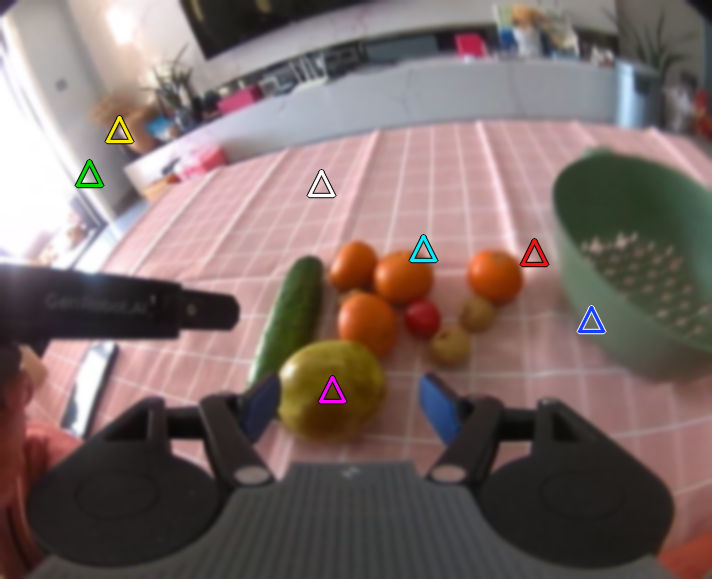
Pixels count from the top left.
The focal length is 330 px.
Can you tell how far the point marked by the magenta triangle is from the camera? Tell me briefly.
Looks like 6.6 in.
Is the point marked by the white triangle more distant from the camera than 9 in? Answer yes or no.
yes
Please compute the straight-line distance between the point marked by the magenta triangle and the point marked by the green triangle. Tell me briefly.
Just about 114.9 in.
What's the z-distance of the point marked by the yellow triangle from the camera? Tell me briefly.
Approximately 67.9 in.
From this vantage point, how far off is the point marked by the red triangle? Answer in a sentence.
That's 10.1 in.
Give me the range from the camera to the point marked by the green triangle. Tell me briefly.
75.0 in or so.
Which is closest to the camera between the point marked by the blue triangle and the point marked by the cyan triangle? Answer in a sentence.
The point marked by the blue triangle is the nearer one.
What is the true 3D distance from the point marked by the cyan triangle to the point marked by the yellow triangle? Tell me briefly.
Estimated: 99.9 in.
